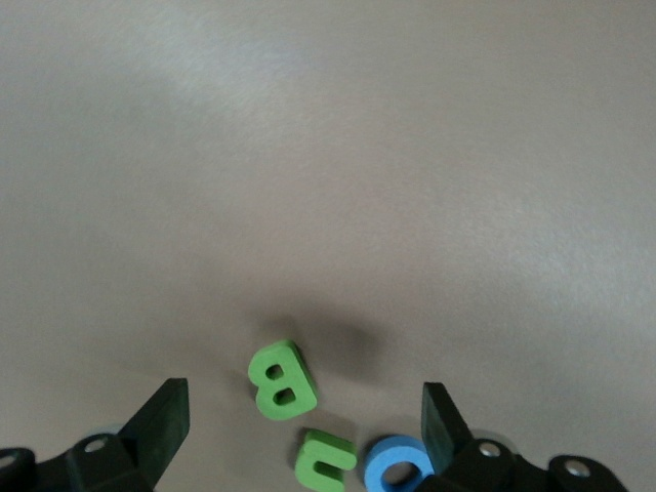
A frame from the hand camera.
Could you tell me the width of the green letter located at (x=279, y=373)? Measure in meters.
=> 0.023 meters.
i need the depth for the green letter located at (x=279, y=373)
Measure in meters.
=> 0.174 meters.
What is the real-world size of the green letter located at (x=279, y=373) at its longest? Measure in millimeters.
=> 33 millimeters.
